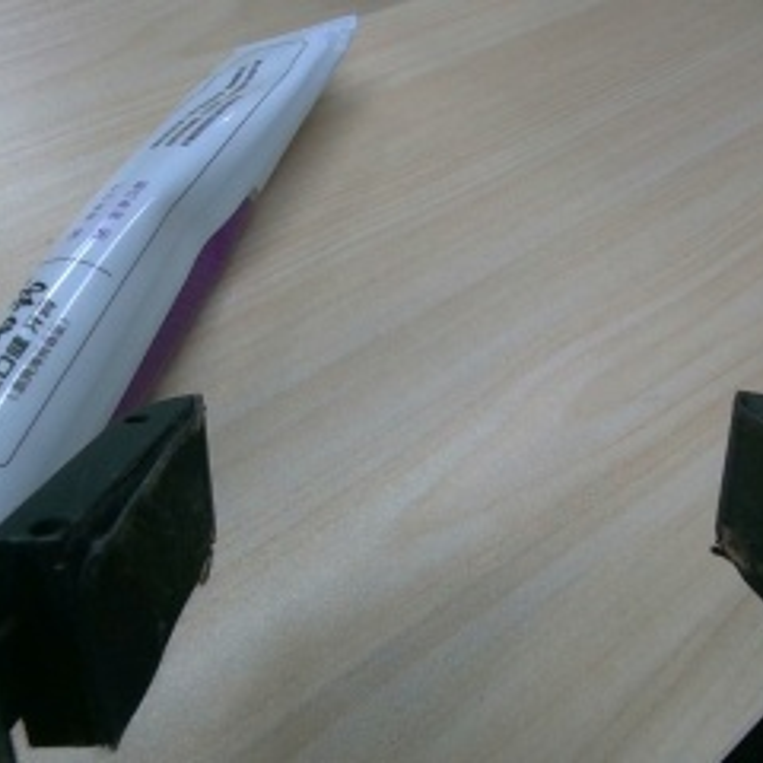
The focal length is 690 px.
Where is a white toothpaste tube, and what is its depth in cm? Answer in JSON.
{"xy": [58, 373], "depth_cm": 12.5}
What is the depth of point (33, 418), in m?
0.12
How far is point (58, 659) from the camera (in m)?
0.06
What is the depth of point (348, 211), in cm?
19.1
